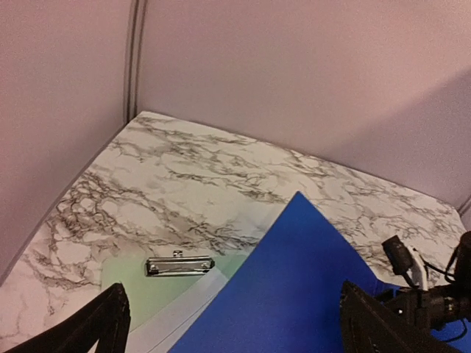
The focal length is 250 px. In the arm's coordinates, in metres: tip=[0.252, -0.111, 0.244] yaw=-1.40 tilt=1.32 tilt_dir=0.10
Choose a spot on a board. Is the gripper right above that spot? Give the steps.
Board: at (140, 290)
Spot straight below the gripper: below the image
Offset right in the image ≈ -0.069 m
Offset up in the image ≈ 0.086 m
Image right, in the arm's axes = (cos(yaw), sin(yaw)) = (cos(-1.40), sin(-1.40)) = (0.170, -0.985)
Image up, in the arm's axes = (-sin(yaw), cos(yaw)) = (0.985, 0.170)
Move = offset right * image right + offset up * image up = -0.069 * (0.170, -0.985) + 0.086 * (0.985, 0.170) = (0.073, 0.083) m
Goal = tip + move = (0.252, -0.111) + (0.073, 0.083) = (0.325, -0.028) m
Distance to move = sqrt(0.073^2 + 0.083^2) = 0.111 m
Lined up (within 0.02 m)? 0.111 >= 0.02, so no
